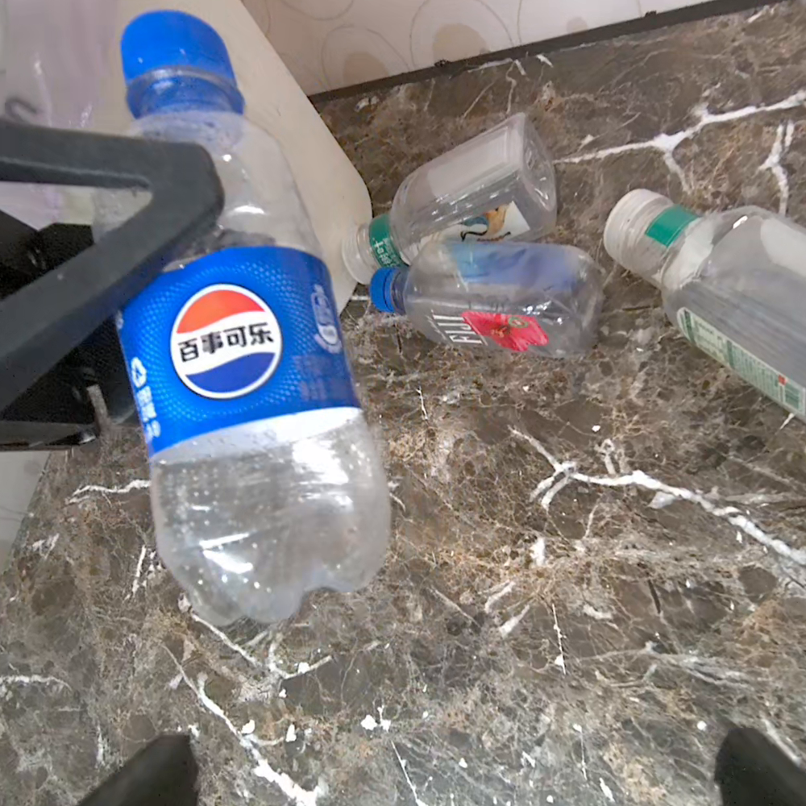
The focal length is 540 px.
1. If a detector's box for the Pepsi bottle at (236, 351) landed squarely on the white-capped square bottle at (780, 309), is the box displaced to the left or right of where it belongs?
right
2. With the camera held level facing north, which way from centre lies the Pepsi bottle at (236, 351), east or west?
west
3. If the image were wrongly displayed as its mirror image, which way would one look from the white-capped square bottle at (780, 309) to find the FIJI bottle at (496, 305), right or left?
right
